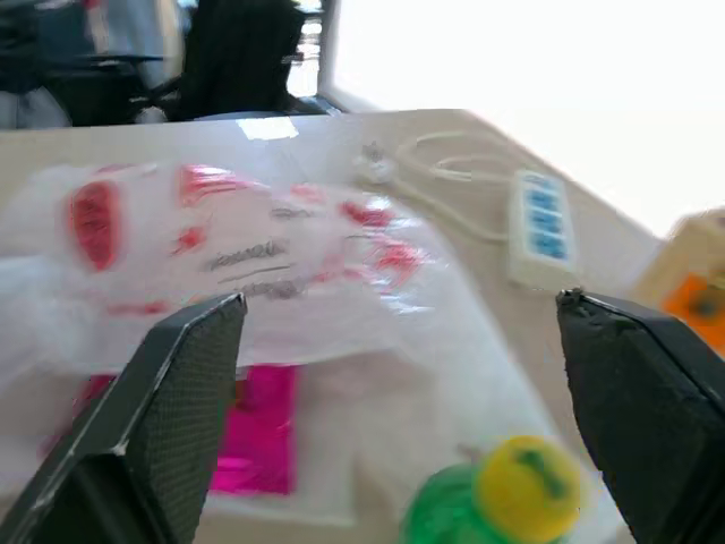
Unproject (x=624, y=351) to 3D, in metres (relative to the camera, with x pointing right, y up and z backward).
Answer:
(0.044, -0.013, -0.072)

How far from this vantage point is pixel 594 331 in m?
0.083

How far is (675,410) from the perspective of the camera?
0.198 ft

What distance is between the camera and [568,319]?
95 mm

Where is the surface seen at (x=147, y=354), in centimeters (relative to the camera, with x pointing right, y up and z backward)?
(-3.2, -1.3, -6.8)

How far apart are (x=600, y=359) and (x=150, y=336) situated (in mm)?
78

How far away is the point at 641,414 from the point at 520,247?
1.158 feet

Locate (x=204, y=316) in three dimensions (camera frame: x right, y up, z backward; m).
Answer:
(-0.027, -0.008, -0.080)

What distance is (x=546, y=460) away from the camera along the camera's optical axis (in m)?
0.138

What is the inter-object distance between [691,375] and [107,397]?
0.266 feet

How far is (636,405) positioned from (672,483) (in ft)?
0.037

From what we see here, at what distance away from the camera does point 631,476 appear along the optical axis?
0.230 feet

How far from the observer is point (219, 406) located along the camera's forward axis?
8.4cm

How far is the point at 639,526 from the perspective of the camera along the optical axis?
0.069 meters

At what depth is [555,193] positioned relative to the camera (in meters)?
0.477

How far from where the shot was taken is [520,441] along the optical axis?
0.144 m

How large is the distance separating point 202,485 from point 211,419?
11mm

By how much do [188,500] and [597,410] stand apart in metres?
0.071
